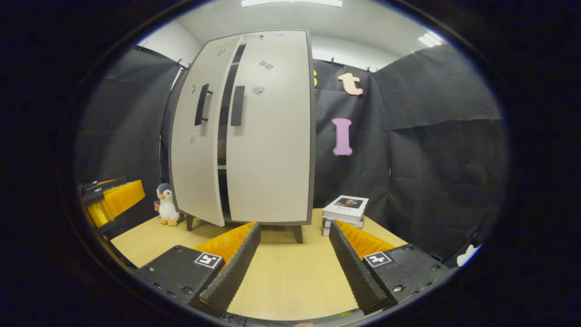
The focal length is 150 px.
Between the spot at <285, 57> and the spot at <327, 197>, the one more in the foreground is the spot at <285, 57>.
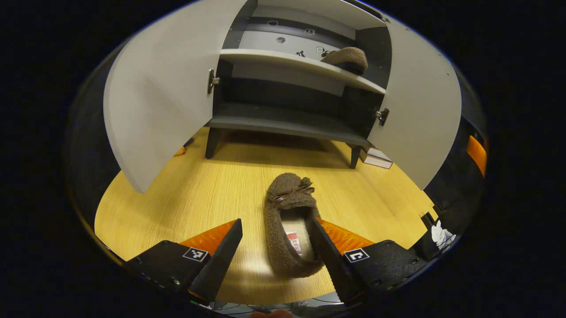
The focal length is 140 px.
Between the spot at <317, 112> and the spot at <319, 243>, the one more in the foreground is the spot at <319, 243>.
